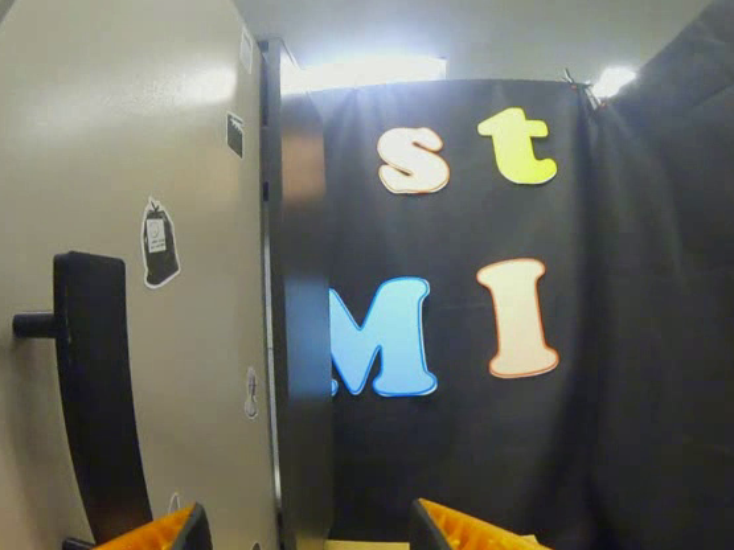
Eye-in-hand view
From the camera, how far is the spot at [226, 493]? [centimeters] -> about 26.0 cm
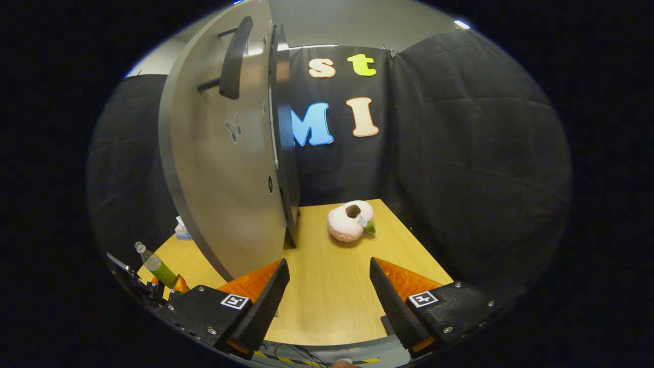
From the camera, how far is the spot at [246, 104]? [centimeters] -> about 20.1 cm
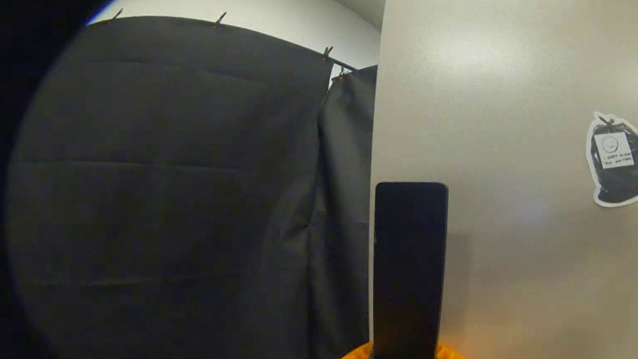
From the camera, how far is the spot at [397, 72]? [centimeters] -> about 17.8 cm
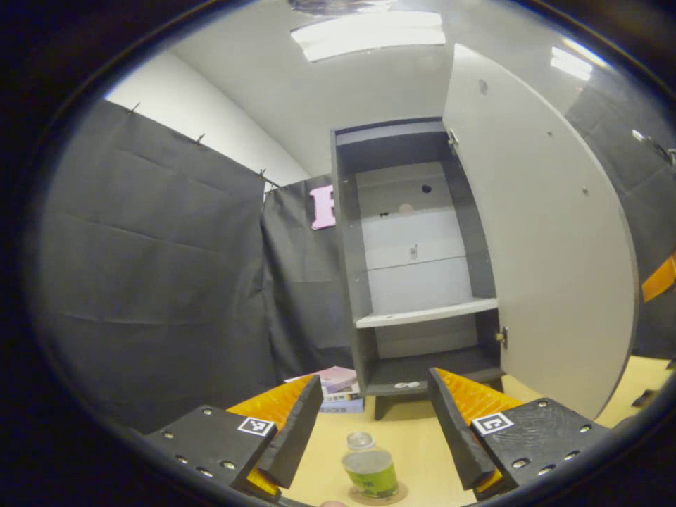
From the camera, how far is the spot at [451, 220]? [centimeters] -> about 74.2 cm
